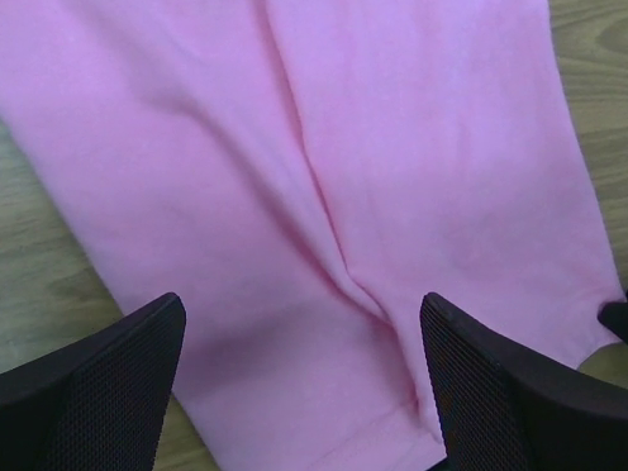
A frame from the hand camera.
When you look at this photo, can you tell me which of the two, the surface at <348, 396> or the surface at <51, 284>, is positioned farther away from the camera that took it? surface at <348, 396>
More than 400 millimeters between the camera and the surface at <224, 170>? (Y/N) N
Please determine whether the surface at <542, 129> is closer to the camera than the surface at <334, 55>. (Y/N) N
